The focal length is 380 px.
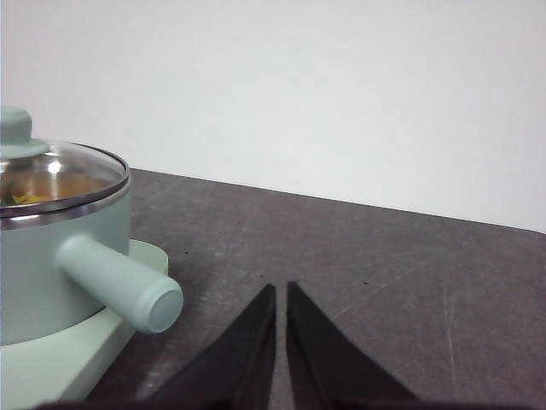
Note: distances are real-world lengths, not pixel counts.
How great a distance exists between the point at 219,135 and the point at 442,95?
40.3 centimetres

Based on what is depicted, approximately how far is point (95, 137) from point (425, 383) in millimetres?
726

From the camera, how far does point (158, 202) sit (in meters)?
0.628

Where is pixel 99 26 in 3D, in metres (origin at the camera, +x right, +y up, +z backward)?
(-0.325, 0.319, -0.697)

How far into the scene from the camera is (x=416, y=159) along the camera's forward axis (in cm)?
70.1

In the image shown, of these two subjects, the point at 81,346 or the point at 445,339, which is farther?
the point at 445,339

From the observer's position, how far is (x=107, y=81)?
73.1 cm

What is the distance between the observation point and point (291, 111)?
70.3 centimetres

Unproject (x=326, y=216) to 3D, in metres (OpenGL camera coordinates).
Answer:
(0.081, -0.022, -0.666)

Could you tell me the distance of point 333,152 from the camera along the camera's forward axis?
71.9cm

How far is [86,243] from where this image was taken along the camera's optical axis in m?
0.243

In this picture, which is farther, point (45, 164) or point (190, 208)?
point (190, 208)

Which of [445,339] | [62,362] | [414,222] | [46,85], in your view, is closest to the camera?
[62,362]

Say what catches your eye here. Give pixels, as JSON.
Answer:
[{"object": "pumpkin", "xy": [33, 198]}]

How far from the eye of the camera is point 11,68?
29.41 inches

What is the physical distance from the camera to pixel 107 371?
302 millimetres

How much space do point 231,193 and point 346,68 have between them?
0.300 meters

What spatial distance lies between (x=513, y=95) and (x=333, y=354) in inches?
27.81
